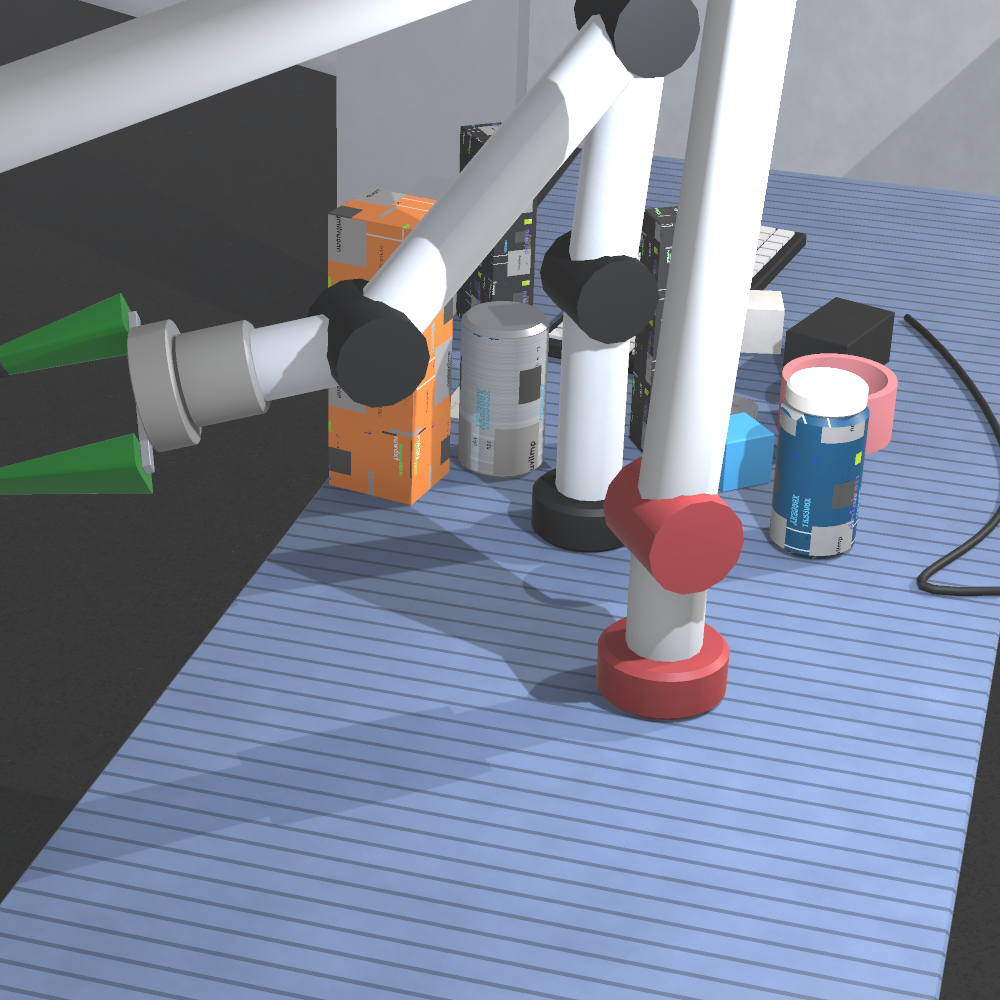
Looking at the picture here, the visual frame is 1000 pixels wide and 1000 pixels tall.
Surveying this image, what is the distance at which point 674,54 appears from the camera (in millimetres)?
1516

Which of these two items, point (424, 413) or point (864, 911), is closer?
point (864, 911)

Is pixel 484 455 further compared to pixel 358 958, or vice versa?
pixel 484 455

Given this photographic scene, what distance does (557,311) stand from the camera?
2064mm

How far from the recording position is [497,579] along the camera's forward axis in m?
1.628

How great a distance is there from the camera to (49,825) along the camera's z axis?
291.7cm

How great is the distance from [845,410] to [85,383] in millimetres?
2669

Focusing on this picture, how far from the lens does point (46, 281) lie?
4.508m

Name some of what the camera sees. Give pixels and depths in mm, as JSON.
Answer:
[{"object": "block", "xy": [763, 323], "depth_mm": 1980}]

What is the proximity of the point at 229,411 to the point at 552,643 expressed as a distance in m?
0.271

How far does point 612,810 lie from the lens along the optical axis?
138.3cm

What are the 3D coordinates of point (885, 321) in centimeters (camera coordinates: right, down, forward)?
(32.4, -15.0, 195.2)

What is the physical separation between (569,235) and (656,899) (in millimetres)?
516

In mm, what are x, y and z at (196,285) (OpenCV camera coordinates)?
(-590, -417, 4514)

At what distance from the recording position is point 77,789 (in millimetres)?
2988

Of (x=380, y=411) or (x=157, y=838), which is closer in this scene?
(x=157, y=838)

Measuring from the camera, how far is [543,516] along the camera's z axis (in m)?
1.668

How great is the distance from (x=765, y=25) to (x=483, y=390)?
505 mm
